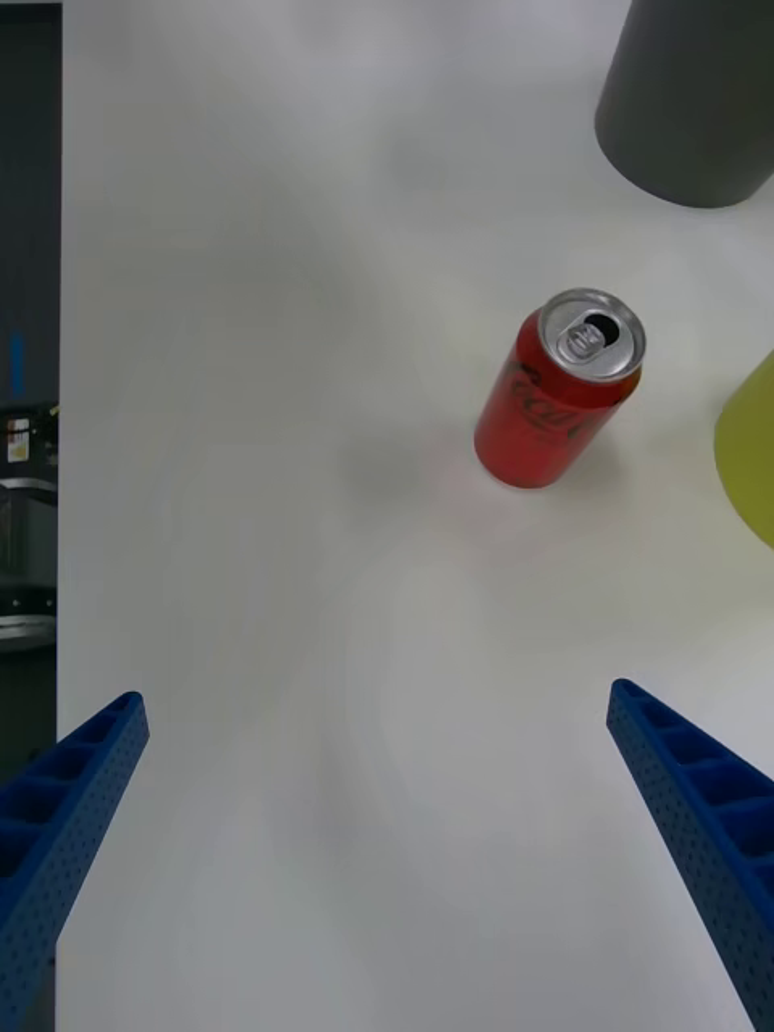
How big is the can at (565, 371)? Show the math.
Real size ≈ 12.6 cm
Opposite edges: (486, 466), (623, 303)
Size in pixels = √((623 - 486)² + (466 - 303)²) = 213 px
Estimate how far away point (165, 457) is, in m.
0.39
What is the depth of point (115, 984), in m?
0.29
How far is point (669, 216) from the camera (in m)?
0.52
